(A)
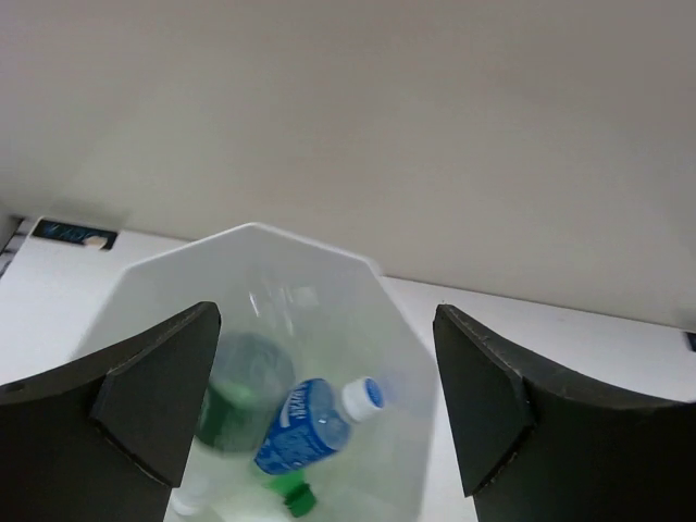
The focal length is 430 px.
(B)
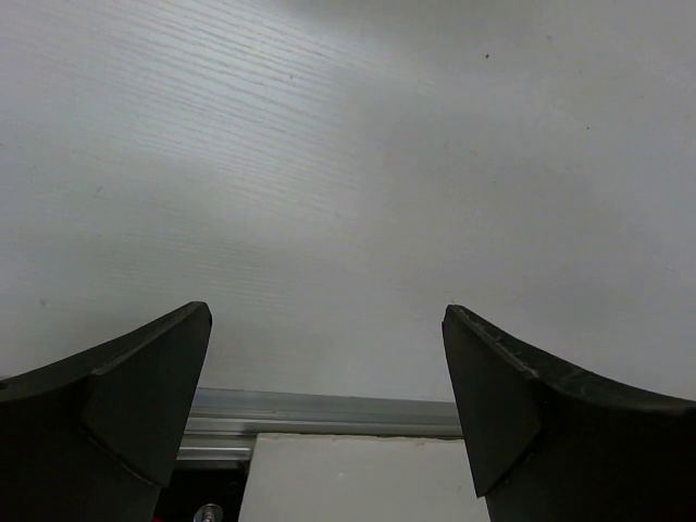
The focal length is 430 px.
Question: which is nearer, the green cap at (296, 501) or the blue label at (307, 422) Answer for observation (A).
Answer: blue label

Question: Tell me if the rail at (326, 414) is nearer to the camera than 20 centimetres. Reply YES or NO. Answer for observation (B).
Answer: NO

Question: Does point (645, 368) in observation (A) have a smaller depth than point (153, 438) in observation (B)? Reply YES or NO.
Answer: NO

